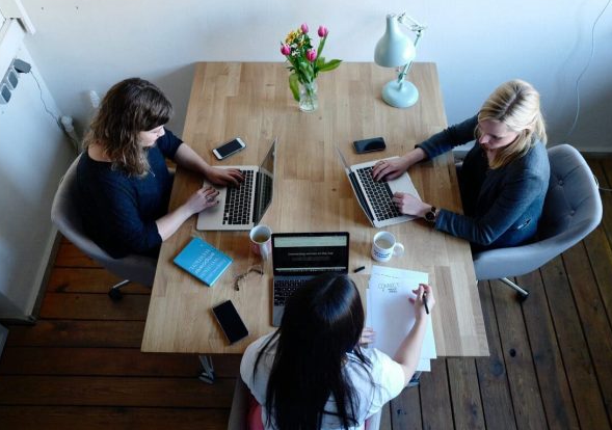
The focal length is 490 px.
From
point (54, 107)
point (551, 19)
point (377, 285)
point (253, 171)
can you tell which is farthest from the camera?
point (54, 107)

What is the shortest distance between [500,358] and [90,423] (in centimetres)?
186

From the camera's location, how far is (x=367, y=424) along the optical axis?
56.6 inches

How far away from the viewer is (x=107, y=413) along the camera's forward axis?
217 centimetres

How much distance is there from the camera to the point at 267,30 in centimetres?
227

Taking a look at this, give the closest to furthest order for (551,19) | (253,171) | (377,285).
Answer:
(377,285) < (253,171) < (551,19)

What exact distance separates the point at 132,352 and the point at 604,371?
218 centimetres

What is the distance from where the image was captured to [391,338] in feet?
4.95

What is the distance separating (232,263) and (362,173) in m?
0.60

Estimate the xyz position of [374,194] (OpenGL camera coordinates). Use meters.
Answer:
(0.25, 0.07, -1.80)

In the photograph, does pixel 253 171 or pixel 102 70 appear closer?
pixel 253 171

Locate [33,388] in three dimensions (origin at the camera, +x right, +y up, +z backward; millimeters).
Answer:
(-1241, -793, -2238)

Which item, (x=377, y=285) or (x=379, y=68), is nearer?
(x=377, y=285)

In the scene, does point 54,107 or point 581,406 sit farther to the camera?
point 54,107

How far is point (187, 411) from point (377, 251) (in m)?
1.19

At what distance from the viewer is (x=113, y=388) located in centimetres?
222

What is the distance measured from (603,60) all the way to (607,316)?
4.09 ft

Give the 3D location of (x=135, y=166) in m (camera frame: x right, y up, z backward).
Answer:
(-0.56, 0.16, -1.62)

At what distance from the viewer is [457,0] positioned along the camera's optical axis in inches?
84.4

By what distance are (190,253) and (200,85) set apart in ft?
2.87

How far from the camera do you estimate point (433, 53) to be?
2386mm

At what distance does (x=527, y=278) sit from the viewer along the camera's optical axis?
2.51 m

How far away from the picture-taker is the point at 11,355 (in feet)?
7.64
